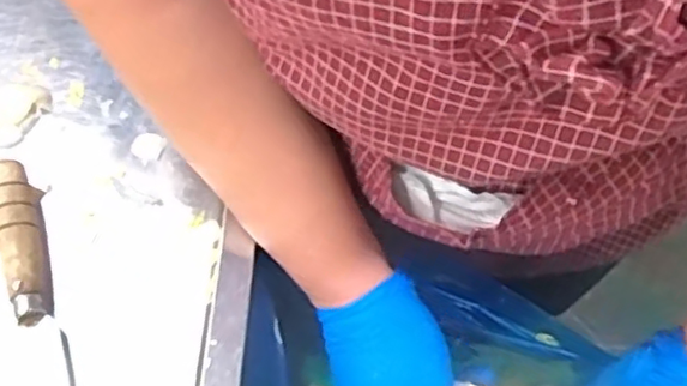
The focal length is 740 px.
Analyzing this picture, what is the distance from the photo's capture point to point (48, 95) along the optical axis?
0.46m

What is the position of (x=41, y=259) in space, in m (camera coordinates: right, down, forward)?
(-0.169, 0.037, 0.395)

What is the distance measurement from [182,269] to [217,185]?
0.209 feet

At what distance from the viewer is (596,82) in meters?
0.21

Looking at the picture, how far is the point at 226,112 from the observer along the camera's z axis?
0.36 metres

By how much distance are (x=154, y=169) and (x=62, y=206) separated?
0.195ft

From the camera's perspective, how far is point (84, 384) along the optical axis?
0.38m

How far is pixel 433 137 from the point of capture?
0.994 ft

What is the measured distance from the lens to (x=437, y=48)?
0.761 ft

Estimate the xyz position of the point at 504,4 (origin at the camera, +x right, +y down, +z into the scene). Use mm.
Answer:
(42, -51, 211)

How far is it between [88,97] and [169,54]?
0.16 m

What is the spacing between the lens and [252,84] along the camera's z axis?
0.35 m

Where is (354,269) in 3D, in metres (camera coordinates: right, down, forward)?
(0.004, 0.040, 0.392)

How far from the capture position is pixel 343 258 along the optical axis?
39.0cm

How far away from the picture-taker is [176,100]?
0.35 m

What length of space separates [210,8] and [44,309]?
0.19 m

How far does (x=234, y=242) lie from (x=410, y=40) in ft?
0.66
